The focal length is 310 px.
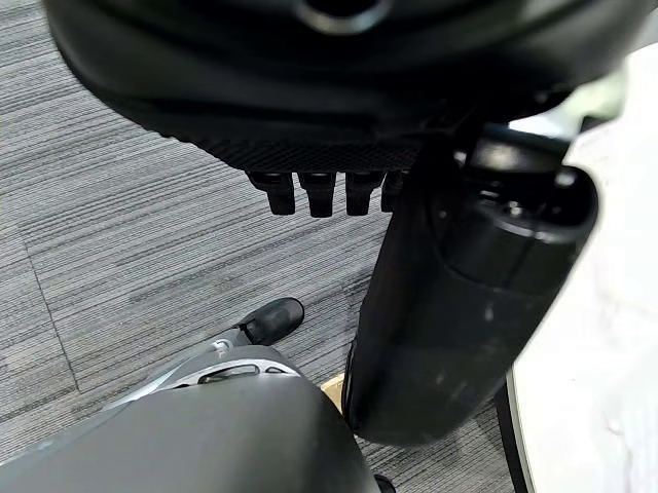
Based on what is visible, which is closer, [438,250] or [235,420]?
[438,250]

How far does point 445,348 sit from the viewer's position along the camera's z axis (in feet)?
0.177

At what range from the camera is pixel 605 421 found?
10.25 inches

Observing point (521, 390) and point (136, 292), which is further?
point (136, 292)

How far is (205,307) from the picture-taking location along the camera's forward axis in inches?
22.90

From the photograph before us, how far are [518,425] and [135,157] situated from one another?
735 mm

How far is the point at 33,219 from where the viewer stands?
1.850ft

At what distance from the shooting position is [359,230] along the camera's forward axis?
65.5 cm

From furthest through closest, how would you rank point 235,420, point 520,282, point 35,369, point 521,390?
1. point 35,369
2. point 521,390
3. point 235,420
4. point 520,282

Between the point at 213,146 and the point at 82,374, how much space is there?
669mm

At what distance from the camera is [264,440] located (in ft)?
0.226

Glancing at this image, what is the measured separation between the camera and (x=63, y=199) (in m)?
0.577

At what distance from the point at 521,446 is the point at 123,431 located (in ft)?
0.932

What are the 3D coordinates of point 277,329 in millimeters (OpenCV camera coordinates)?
(-119, 126, 557)

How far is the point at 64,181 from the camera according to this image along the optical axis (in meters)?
0.583

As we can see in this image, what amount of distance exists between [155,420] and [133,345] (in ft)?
1.972

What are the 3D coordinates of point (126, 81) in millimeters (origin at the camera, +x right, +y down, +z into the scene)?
(-34, -28, 48)

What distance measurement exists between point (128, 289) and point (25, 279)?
173 millimetres

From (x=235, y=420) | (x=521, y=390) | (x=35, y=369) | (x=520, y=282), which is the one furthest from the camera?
(x=35, y=369)

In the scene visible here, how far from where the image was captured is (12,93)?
1.963 ft

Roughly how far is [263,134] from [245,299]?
573 mm

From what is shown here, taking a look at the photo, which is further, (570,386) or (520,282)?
(570,386)

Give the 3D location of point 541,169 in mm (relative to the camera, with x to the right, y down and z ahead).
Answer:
(30, -14, 48)
